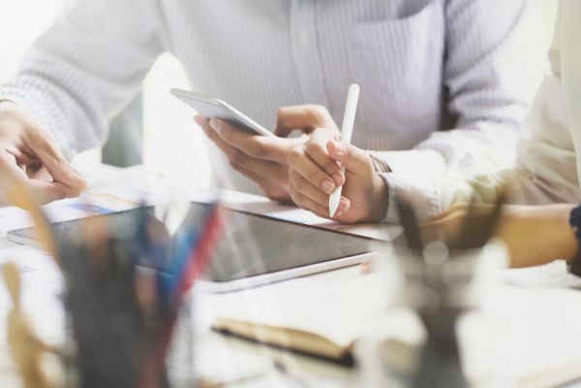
Question: So how far away from us is the pen @ [346, 139] in this picture? Answer in a sentence.
Answer: The z-distance from the camera to the pen @ [346, 139] is 1.16m.

Question: So how far away from us is the smartphone in this picture? Answer in a sentence.
Answer: The z-distance from the camera to the smartphone is 1.17m.

Question: So how far away from us is the spot at pixel [280, 54] in this picture? Answer in a sentence.
Answer: The z-distance from the camera to the spot at pixel [280, 54] is 1.39m.

Question: So how far away from us is the spot at pixel [427, 117] in this picture? Answer in a sentence.
Answer: The z-distance from the camera to the spot at pixel [427, 117] is 1.36m.

Question: So how far away from us is the spot at pixel [241, 16] in this picture? Answer in a sentence.
Answer: The z-distance from the camera to the spot at pixel [241, 16] is 1.41m.

